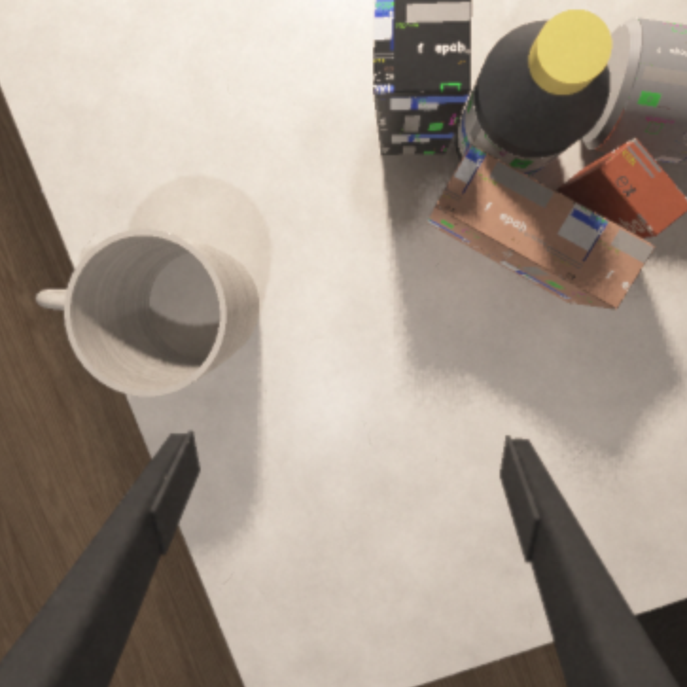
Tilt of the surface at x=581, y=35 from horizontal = 0 degrees
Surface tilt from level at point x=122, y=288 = 86 degrees
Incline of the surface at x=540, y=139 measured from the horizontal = 56 degrees
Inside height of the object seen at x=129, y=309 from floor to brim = 0.08 meters
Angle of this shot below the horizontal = 81 degrees
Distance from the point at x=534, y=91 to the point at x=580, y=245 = 0.09 meters
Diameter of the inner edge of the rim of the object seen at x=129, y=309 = 0.09 meters
